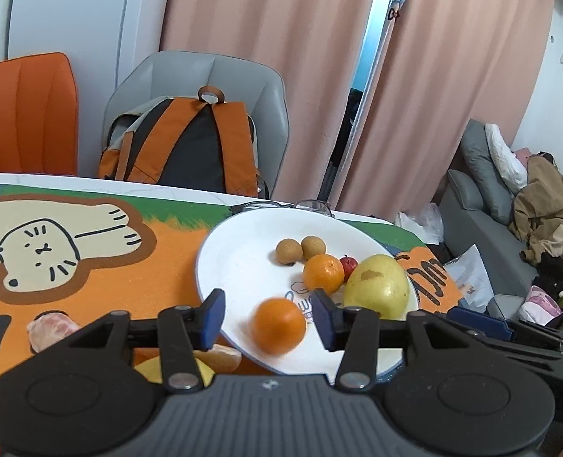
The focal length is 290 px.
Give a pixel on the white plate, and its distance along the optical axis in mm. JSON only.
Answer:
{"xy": [232, 254], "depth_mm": 272}

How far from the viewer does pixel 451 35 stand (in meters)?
1.145

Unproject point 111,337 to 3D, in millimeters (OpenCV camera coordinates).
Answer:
(-53, 34, 75)

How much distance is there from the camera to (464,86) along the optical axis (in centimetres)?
135.7

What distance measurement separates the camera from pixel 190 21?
1.011m

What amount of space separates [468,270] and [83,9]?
201.4 centimetres

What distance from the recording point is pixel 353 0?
105.9 centimetres

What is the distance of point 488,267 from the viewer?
1292 mm

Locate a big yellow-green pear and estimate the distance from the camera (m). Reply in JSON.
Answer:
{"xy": [376, 286], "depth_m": 0.225}

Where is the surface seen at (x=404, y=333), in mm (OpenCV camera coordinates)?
(44, 37, 93)

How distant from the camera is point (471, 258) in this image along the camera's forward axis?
53.60 inches

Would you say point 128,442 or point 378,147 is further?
point 378,147

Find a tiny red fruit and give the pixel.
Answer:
(349, 267)

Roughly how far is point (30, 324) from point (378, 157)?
165.8 centimetres

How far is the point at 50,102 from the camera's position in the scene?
0.613 meters

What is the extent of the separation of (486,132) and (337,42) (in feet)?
3.984

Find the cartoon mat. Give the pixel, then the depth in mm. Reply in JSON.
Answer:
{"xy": [75, 247], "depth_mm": 250}

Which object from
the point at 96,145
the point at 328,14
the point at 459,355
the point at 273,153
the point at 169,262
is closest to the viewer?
the point at 459,355

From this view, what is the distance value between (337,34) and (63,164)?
1.284 meters

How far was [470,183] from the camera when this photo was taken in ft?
5.181

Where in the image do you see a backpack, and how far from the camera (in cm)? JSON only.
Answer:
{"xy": [190, 148], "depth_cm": 57.1}

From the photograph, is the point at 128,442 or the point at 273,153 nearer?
the point at 128,442
